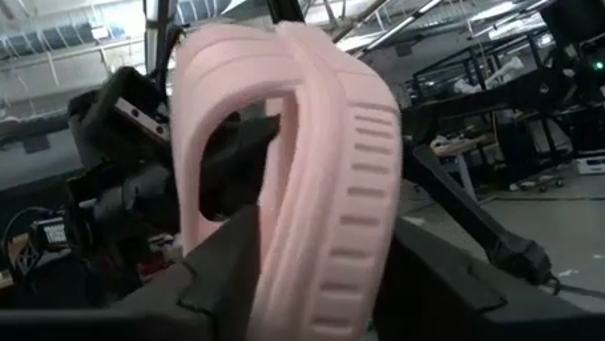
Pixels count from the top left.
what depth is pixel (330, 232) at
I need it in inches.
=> 3.3
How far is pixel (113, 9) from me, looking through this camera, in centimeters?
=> 380.8
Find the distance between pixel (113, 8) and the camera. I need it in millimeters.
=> 3810
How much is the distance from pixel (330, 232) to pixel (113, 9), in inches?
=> 172.4
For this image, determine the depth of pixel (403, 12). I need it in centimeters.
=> 523.2
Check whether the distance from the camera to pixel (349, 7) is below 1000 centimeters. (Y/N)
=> Y.
